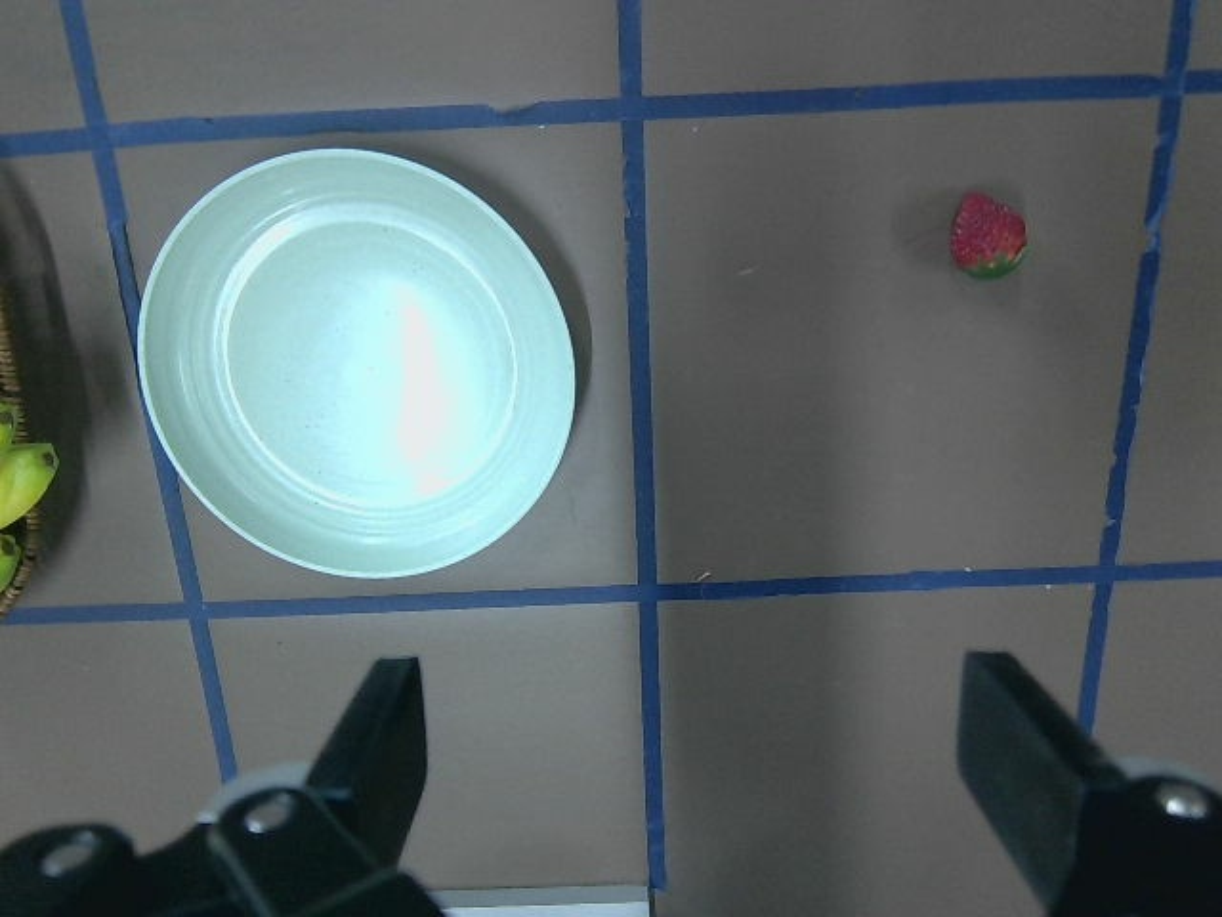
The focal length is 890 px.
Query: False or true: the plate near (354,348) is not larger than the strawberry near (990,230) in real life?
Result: false
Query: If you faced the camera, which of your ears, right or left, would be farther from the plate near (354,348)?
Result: left
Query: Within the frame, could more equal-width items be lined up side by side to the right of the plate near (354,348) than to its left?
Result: yes
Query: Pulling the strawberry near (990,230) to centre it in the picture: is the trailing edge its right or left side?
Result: right
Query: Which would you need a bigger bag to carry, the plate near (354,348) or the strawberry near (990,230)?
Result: the plate
